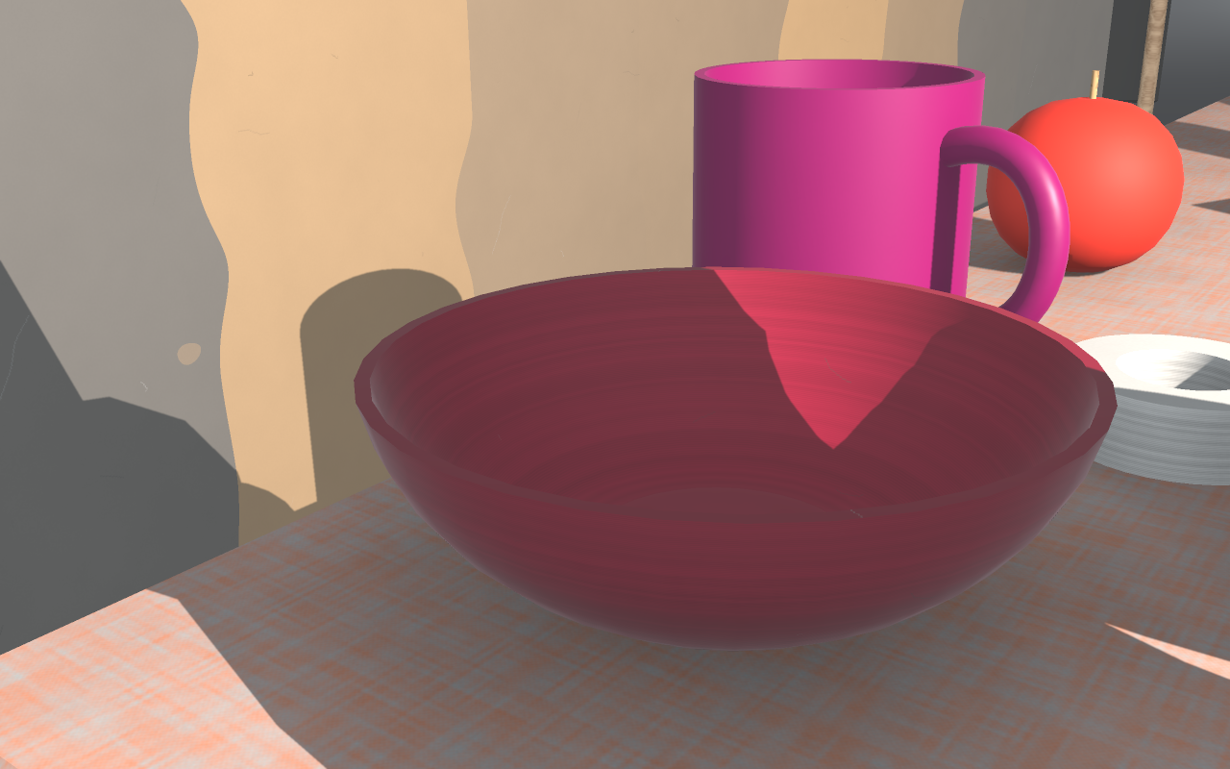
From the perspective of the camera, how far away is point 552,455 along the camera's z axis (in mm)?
288

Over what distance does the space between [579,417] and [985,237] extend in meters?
0.298

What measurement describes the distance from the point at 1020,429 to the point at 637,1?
0.526 metres

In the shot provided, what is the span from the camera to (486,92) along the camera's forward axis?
0.639 m

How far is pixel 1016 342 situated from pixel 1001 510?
0.285 ft

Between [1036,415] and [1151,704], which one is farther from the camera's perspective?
[1036,415]

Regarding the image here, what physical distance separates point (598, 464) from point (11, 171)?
284 millimetres

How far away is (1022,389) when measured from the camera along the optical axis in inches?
10.33

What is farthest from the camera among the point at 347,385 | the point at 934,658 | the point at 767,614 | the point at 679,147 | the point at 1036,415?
the point at 679,147

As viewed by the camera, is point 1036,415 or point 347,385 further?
point 347,385

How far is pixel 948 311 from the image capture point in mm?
286

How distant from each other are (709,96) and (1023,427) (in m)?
0.137

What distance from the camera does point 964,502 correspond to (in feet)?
0.605

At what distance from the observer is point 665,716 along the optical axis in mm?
211

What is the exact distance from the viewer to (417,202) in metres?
0.615

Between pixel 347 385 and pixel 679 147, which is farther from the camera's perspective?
pixel 679 147

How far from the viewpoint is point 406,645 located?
233 millimetres

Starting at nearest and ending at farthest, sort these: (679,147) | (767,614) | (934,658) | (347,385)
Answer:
(767,614), (934,658), (347,385), (679,147)

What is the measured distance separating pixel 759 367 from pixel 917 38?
0.812 meters

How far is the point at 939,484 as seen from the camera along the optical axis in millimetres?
268

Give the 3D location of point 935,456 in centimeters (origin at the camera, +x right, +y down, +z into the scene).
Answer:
(7.1, 1.6, 27.5)

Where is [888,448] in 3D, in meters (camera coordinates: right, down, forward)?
(0.063, 0.015, 0.285)

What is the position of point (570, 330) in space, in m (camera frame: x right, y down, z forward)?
(-0.011, -0.013, 0.304)
